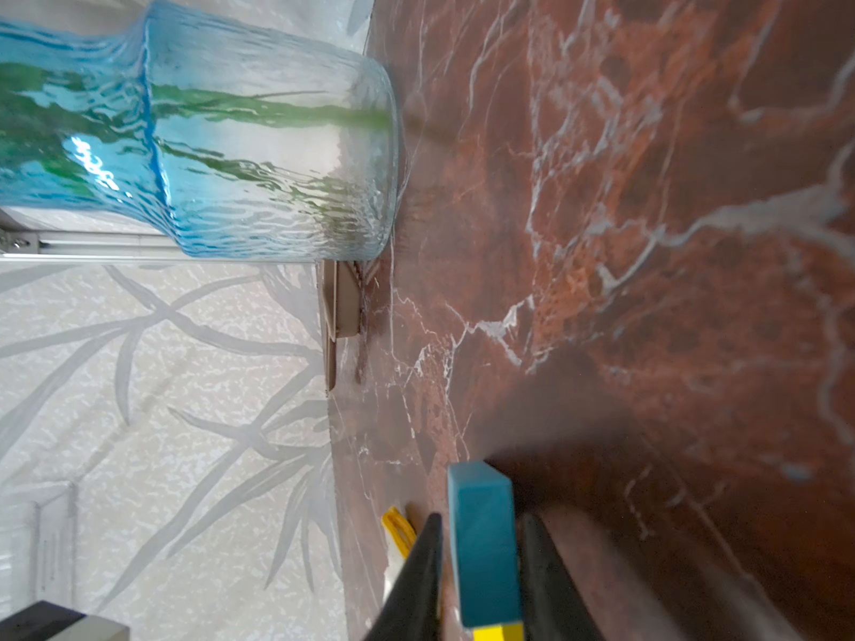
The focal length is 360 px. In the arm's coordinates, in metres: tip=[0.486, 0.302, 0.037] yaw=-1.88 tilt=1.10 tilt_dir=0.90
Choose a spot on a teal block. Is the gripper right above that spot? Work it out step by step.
Teal block: pixel (482, 549)
Spot straight below the gripper: (482, 527)
Gap right in the picture ≈ 0.006 m
Gap up in the picture ≈ -0.001 m
Picture right, in the arm's axes = (cos(yaw), sin(yaw)) = (cos(-1.88), sin(-1.88)) = (-0.304, -0.953)
Picture up, in the arm's axes = (-sin(yaw), cos(yaw)) = (0.953, -0.304)
Move = gap right · picture right + gap up · picture up = 0.006 · (-0.304, -0.953) + (-0.001) · (0.953, -0.304) = (-0.003, -0.005) m
Goal = tip + move = (0.486, 0.302) + (-0.003, -0.005) = (0.483, 0.297) m
Length of the move = √((-0.003)² + (-0.005)²) = 0.006 m
Lined up (within 0.02 m)? 0.006 < 0.02, so yes
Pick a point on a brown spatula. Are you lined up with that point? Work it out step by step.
Brown spatula: pixel (340, 302)
Spot straight below the gripper: (482, 527)
Gap right in the picture ≈ -0.256 m
Gap up in the picture ≈ 0.034 m
Picture right, in the arm's axes = (cos(yaw), sin(yaw)) = (cos(-1.88), sin(-1.88)) = (-0.304, -0.953)
Picture up, in the arm's axes = (-sin(yaw), cos(yaw)) = (0.953, -0.304)
Move = gap right · picture right + gap up · picture up = -0.256 · (-0.304, -0.953) + 0.034 · (0.953, -0.304) = (0.110, 0.234) m
Goal = tip + move = (0.486, 0.302) + (0.110, 0.234) = (0.596, 0.536) m
Length of the move = √(0.110² + 0.234²) = 0.259 m
Lined up (within 0.02 m)? 0.259 ≥ 0.02, so no
